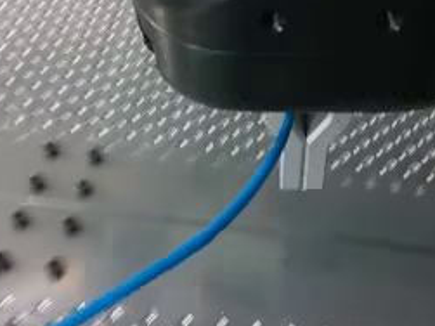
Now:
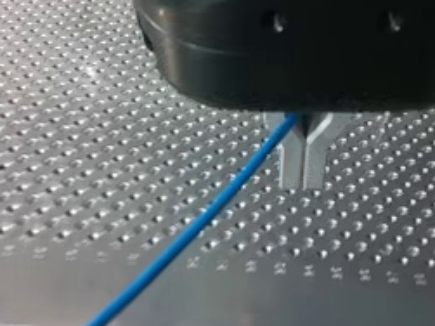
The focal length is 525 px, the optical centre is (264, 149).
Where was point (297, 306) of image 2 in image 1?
[413, 218]
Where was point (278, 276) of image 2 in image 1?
[392, 193]
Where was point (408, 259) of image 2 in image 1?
out of view
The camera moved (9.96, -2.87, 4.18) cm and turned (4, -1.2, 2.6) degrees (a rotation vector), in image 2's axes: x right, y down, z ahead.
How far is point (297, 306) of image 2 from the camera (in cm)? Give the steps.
Match in image 1: (413, 218)
Lens distortion: small
Corrected for the turn = (413, 218) rotated by (-4, 1.2, -2.6) degrees = (431, 249)
Parallax in x = 431 - 297 = 134 px
Pixels from centre = 431 - 264 = 167 px
Depth = (focal length * move right - pixels from centre * move ahead) / parallax = (525 * 9.96 - 167 * 4.18) / 134 = (5229 - 698.06) / 134 = 4530.94 / 134 = 33.8 cm
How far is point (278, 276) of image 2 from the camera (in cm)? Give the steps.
Match in image 1: (392, 193)
Lens distortion: small
Corrected for the turn = (392, 193) rotated by (-4, 1.2, -2.6) degrees = (408, 224)
Parallax in x = 408 - 278 = 130 px
Pixels from centre = 408 - 264 = 144 px
Depth = (focal length * move right - pixels from centre * move ahead) / parallax = (525 * 9.96 - 144 * 4.18) / 130 = (5229 - 601.92) / 130 = 4627.08 / 130 = 35.6 cm
